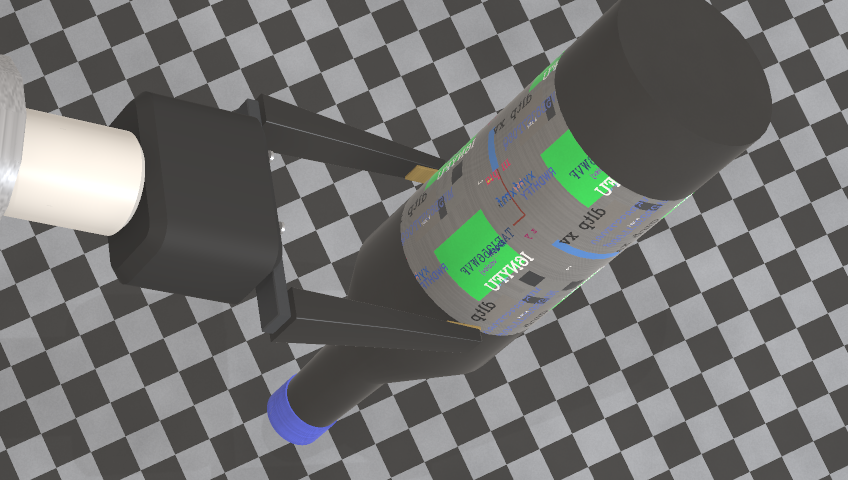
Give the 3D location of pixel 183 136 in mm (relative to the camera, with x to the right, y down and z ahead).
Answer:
(-93, -40, 859)

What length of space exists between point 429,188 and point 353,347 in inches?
3.65

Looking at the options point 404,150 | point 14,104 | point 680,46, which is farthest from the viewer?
point 404,150

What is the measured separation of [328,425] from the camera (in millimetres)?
1035

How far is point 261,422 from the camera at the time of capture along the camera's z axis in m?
1.07

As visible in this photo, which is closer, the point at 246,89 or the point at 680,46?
the point at 680,46

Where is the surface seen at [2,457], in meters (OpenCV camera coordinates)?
(-0.201, 0.104, 1.053)

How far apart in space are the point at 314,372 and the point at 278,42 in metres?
0.18

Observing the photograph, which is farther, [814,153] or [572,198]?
[814,153]

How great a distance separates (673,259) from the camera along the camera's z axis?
3.609 feet

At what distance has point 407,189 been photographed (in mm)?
1094

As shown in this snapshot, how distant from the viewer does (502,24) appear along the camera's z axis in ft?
3.66

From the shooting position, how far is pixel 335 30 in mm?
1106

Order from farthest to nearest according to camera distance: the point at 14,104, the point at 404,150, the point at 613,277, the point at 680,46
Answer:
the point at 613,277 > the point at 404,150 > the point at 680,46 > the point at 14,104

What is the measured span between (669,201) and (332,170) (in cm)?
27.0

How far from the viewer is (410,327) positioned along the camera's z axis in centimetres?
89.5

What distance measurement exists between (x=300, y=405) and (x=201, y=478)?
0.07 m

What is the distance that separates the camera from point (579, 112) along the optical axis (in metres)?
0.85

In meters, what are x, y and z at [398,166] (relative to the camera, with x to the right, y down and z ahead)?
(-0.011, -0.032, 0.952)

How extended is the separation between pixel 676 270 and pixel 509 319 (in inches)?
7.85

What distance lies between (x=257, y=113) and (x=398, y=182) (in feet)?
0.64

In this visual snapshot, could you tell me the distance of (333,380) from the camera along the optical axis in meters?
1.00

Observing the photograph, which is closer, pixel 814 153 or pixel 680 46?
pixel 680 46
